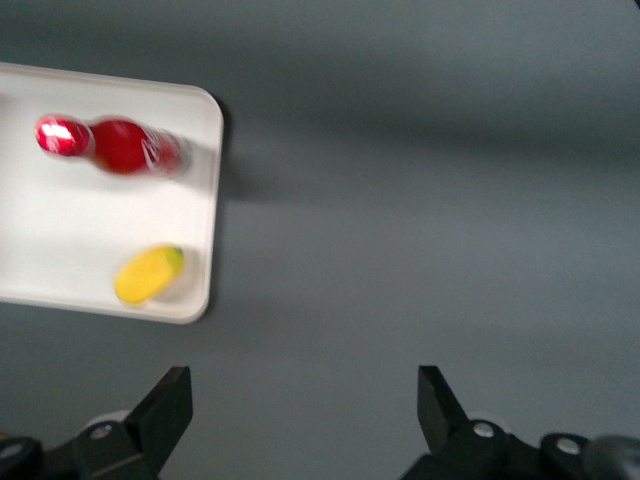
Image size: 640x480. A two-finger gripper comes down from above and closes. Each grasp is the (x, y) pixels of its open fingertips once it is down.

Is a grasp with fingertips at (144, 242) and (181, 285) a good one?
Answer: Yes

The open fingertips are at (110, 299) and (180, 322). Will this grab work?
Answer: No

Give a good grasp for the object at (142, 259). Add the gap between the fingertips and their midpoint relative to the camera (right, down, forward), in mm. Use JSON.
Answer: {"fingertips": [[135, 248], [176, 290]], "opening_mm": 65, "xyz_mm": [-191, 33, 436]}

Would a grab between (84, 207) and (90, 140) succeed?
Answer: No

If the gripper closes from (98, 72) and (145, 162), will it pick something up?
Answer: No

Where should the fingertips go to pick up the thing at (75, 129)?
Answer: [[93, 178], [102, 110]]

